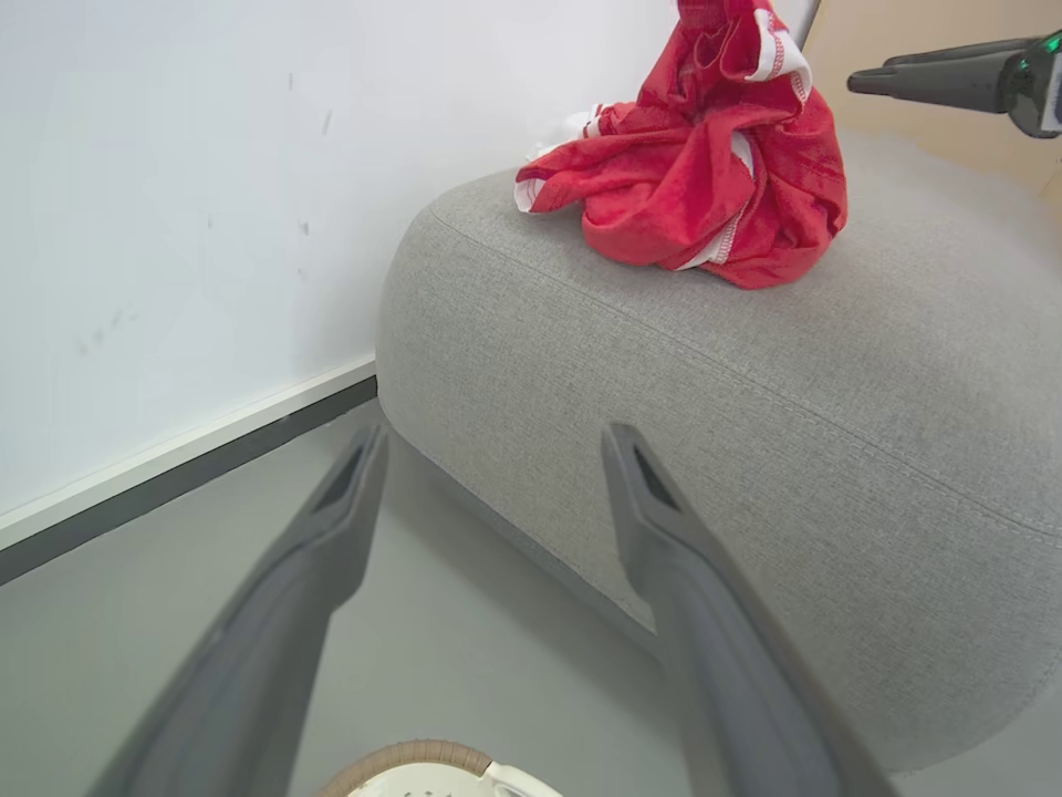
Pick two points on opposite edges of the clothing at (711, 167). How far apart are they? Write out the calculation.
Real size ≈ 15.6 cm
Endpoints: (637, 98), (814, 262)
Apparent size = √((814 - 637)² + (262 - 98)²) = 241 px
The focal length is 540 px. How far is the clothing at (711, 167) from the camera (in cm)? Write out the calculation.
Distance = focal length · real size / apparent size = 540 · 15.6 / 241 = 35.0 cm
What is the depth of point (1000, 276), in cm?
43.8
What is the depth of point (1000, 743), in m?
0.507
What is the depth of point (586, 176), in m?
0.369
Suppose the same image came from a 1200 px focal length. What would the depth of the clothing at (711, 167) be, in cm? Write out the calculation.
Distance = focal length · real size / apparent size = 1200 · 15.6 / 241 = 77.7 cm
